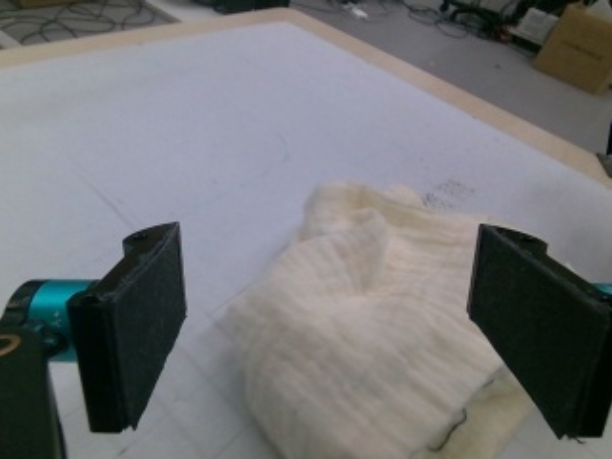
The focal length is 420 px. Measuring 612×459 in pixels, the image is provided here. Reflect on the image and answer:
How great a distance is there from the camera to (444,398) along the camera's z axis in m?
0.123

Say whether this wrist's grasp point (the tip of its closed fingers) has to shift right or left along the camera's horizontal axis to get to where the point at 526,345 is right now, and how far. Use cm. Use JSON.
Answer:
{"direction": "right", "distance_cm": 3.8}

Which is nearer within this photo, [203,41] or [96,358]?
[96,358]

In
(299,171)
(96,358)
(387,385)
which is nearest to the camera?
(96,358)

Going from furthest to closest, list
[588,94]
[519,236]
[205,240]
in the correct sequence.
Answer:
[588,94], [205,240], [519,236]

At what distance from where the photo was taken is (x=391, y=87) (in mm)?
419

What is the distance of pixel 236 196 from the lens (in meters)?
0.253

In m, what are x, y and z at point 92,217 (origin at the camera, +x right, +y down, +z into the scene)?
(-0.114, -0.007, 0.215)

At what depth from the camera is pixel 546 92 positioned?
2421 mm

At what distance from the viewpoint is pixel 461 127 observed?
38.5 cm

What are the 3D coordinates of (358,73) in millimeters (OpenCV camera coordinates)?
(53, -160, 427)

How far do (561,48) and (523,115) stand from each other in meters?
0.830

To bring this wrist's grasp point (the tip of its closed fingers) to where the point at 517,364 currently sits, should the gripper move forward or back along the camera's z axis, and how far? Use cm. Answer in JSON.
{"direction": "back", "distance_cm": 2.9}

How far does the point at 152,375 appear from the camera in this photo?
0.258 ft

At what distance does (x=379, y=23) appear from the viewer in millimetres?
2712

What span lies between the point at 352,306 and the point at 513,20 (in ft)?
11.839

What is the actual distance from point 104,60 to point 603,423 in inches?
15.25

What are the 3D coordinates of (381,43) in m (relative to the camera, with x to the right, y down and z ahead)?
(0.440, -1.093, 2.448)

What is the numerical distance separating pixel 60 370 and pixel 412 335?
134mm

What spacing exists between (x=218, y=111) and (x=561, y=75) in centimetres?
296.6

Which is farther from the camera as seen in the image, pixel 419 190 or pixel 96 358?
pixel 419 190

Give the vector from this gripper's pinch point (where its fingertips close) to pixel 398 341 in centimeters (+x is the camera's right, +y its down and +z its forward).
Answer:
(2.6, 2.9, 2.2)

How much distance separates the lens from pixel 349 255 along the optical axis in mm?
173

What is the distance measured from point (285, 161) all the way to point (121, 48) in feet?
0.661

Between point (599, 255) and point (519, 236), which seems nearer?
point (519, 236)

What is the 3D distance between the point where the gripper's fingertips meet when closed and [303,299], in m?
0.041

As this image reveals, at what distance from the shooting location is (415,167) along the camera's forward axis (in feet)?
1.047
